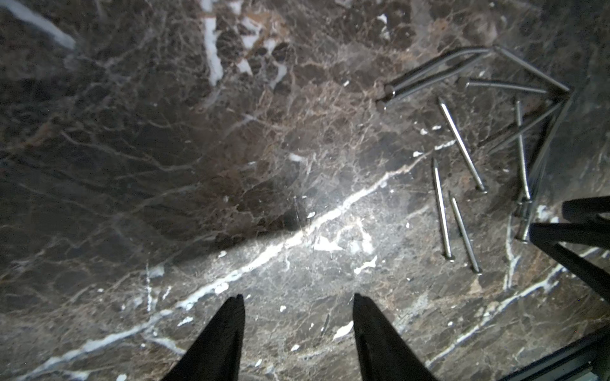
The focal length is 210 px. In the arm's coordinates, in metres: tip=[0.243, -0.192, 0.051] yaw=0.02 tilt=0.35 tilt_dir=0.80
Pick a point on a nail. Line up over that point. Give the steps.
Nail: at (441, 102)
Where the gripper would land: (284, 258)
Gap right in the picture ≈ 0.097 m
Gap up in the picture ≈ 0.087 m
Picture right, in the arm's axes = (cos(yaw), sin(yaw)) = (cos(0.02), sin(0.02)) = (1.000, 0.020)
Picture up, in the arm's axes = (-sin(yaw), cos(yaw)) = (-0.020, 1.000)
Move = gap right × picture right + gap up × picture up = 0.097 × (1.000, 0.020) + 0.087 × (-0.020, 1.000) = (0.095, 0.089) m
New position = tip + move = (0.243, -0.192) + (0.095, 0.089) = (0.338, -0.103) m
Length of the move = √(0.095² + 0.089²) = 0.130 m
Lined up to begin with (within 0.02 m)? 0.130 ≥ 0.02, so no
